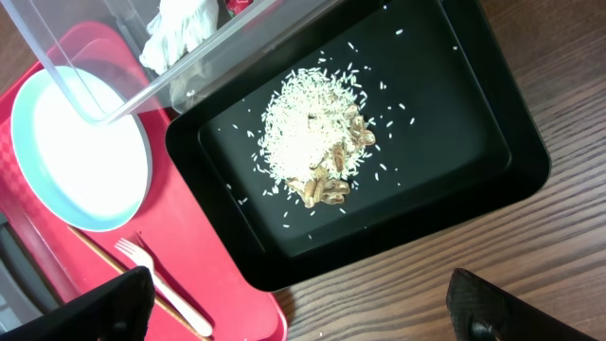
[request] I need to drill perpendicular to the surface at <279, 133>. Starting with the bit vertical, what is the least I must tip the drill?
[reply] 10 deg
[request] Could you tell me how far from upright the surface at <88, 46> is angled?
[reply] 3 deg
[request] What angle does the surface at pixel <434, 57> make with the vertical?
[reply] 89 deg
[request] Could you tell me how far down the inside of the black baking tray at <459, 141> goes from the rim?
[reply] 3.4 cm
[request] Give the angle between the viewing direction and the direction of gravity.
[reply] 20 deg
